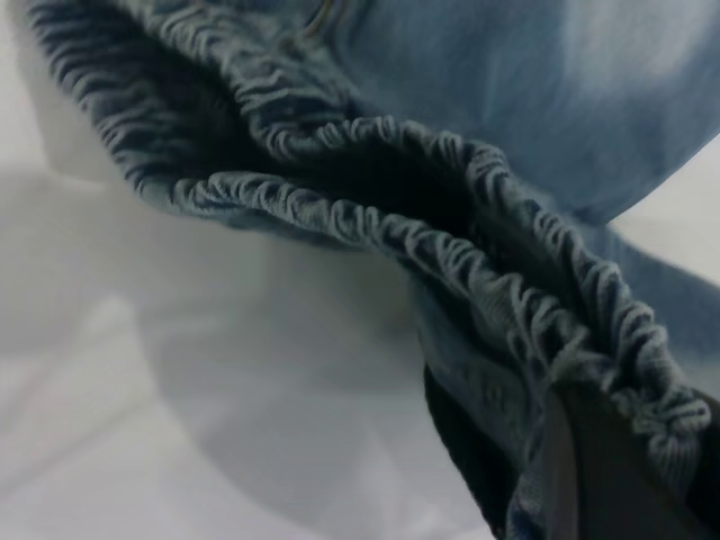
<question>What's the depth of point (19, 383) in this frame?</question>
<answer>about 248 millimetres</answer>
